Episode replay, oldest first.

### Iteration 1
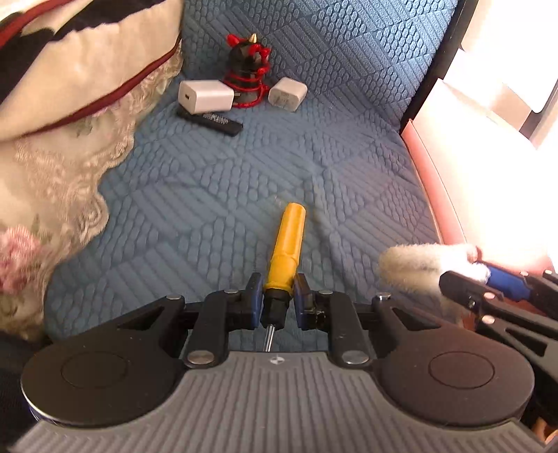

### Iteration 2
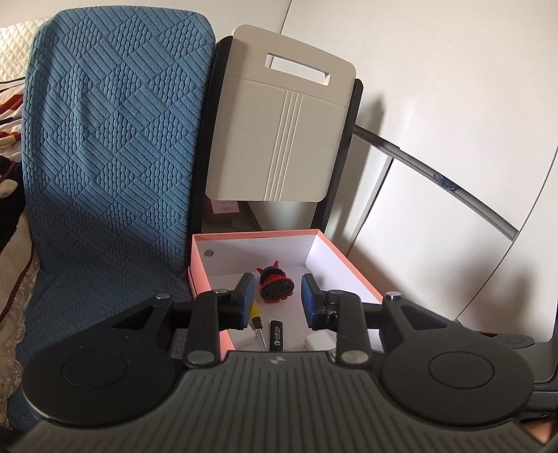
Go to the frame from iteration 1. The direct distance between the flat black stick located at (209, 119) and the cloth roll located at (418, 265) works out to 25.5 cm.
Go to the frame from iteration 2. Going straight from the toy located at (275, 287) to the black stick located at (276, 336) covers 10.3 cm.
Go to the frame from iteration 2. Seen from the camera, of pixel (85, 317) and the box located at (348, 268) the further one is the box located at (348, 268).
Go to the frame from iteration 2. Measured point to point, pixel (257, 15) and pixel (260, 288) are 146.9 cm apart.
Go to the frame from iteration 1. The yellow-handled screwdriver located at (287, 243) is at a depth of 18.3 cm.
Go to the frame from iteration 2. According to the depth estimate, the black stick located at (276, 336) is 44.8 cm from the camera.
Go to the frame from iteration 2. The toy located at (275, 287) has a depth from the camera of 51.2 cm.
